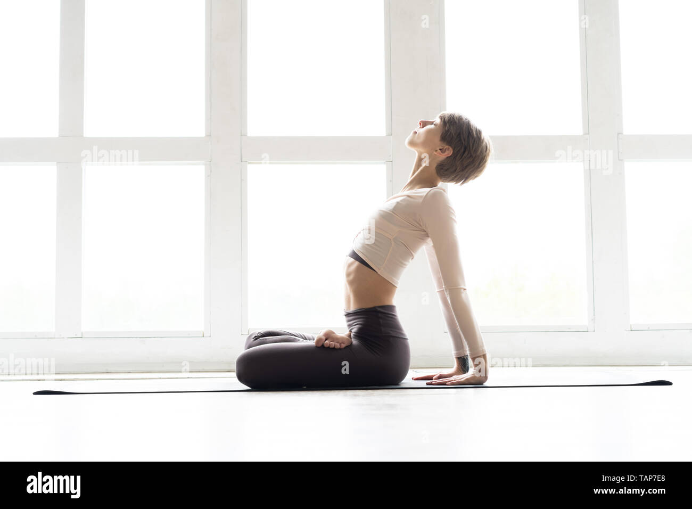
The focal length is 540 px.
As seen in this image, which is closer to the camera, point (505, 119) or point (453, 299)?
point (453, 299)

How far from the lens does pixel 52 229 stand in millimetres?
3461

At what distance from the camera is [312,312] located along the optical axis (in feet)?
11.5

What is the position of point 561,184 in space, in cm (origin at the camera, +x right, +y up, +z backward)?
(142, 46, -355)

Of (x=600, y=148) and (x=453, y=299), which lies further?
(x=600, y=148)

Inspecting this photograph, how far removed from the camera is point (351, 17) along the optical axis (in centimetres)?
366

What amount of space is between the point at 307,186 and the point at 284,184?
150 mm

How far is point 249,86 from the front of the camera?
141 inches

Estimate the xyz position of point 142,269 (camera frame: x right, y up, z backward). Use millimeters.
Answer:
(-1317, -98, -3502)

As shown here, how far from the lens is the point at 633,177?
355 centimetres

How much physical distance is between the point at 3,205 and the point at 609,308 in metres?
3.95

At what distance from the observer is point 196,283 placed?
136 inches

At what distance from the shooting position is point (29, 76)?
3562 millimetres

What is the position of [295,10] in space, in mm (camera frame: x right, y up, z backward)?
(-345, 1654, -3660)

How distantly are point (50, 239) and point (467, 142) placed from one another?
2761 mm

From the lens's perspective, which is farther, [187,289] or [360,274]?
[187,289]

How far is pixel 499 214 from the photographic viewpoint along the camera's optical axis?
141 inches

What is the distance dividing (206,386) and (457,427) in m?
1.28

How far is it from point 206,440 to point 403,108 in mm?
2848

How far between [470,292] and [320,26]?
205 cm

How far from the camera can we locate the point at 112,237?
11.4 feet
